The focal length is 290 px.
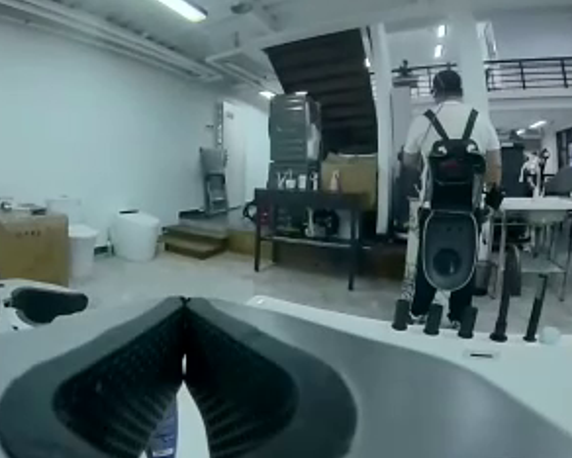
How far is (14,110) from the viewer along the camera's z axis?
1803mm

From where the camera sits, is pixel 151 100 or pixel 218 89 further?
pixel 218 89

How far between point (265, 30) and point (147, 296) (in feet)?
10.149

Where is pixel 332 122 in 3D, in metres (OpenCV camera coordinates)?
(0.760, -1.595, 4.460)

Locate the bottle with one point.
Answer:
(165,431)

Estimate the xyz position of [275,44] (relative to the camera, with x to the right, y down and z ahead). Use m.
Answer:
(-0.019, -2.266, 3.252)

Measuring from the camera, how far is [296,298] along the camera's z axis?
101.65 inches

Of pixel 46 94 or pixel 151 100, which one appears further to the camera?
pixel 151 100

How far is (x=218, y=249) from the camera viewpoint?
3.616 meters

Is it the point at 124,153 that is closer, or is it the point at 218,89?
the point at 124,153

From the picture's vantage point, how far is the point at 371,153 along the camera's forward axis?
12.816 ft

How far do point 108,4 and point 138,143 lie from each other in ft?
5.784

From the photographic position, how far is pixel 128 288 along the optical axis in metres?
2.328

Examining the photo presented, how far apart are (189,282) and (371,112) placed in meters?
3.418

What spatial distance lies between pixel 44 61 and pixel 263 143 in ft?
15.372

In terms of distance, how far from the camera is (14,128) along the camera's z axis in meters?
1.850

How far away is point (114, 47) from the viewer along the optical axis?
2571 millimetres

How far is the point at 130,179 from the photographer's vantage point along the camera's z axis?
3.277 metres
